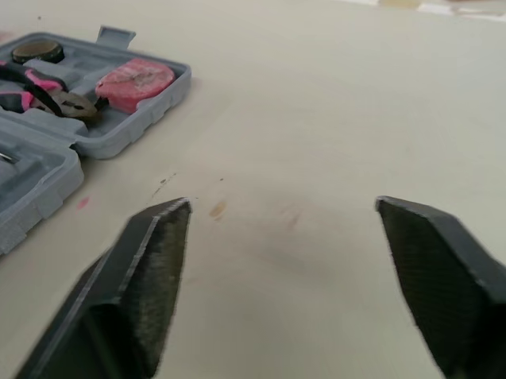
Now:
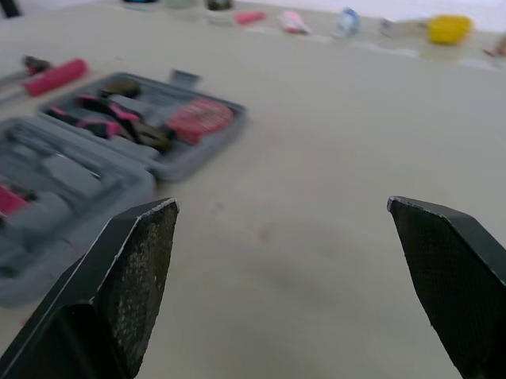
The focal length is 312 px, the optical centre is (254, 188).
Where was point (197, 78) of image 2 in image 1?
[131, 35]
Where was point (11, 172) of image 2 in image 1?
out of view
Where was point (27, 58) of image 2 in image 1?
out of view
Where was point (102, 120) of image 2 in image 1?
[14, 91]
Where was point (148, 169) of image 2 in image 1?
[75, 146]
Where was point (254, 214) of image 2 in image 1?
[205, 188]
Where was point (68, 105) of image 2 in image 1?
out of view
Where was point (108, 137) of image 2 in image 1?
[23, 110]
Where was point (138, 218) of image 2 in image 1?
on the gripper
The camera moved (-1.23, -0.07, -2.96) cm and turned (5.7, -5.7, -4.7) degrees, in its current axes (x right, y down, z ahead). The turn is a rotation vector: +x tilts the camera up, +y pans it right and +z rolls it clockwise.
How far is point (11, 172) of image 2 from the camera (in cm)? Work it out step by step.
In image 1: out of view, so can't triangulate
Depth ~ 26.1 cm
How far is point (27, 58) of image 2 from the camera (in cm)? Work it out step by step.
In image 1: out of view, so can't triangulate
Depth ~ 44.2 cm
